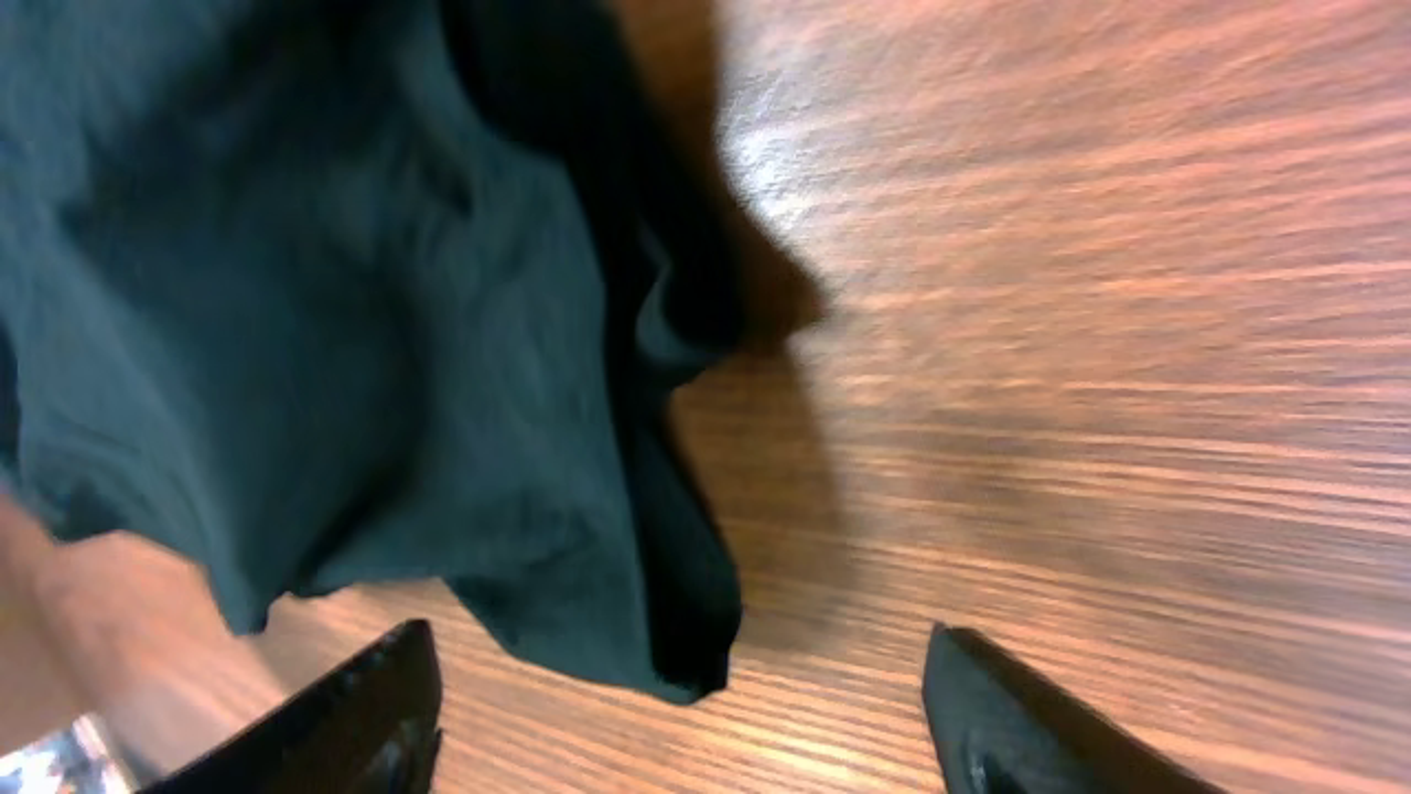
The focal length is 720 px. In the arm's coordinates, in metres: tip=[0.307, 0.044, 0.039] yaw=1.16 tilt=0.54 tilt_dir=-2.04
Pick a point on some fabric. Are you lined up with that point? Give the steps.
Fabric: at (369, 287)
Going straight down, the gripper lands at: (841, 486)
Offset right in the image: about -0.112 m
Offset up in the image: about 0.027 m
Image right, in the arm's axes = (cos(yaw), sin(yaw)) = (cos(1.16), sin(1.16)) = (0.399, 0.917)
Image up, in the arm's axes = (-sin(yaw), cos(yaw)) = (-0.917, 0.399)
Move = offset right * image right + offset up * image up = -0.112 * (0.399, 0.917) + 0.027 * (-0.917, 0.399) = (-0.069, -0.092) m
Goal = tip + move = (0.307, 0.044) + (-0.069, -0.092) = (0.238, -0.048) m
Distance to move = sqrt((-0.069)^2 + (-0.092)^2) = 0.115 m
Lined up (within 0.02 m)? 0.115 >= 0.02, so no
